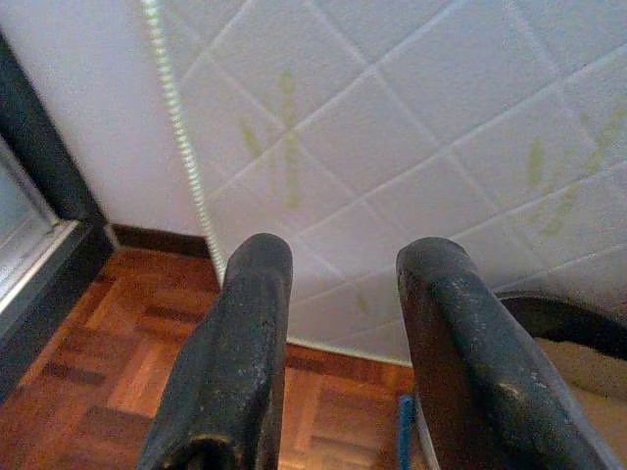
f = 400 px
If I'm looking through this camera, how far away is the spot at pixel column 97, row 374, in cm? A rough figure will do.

It's roughly 68 cm from the lens.

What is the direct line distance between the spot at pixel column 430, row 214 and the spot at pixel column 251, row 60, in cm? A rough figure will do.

It comes to 24 cm.

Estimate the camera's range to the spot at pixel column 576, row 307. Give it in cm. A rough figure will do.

Around 44 cm.

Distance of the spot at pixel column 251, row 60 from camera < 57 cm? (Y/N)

Y

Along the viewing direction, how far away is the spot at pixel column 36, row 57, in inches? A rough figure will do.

Around 22 in.

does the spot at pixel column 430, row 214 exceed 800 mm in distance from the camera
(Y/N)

N

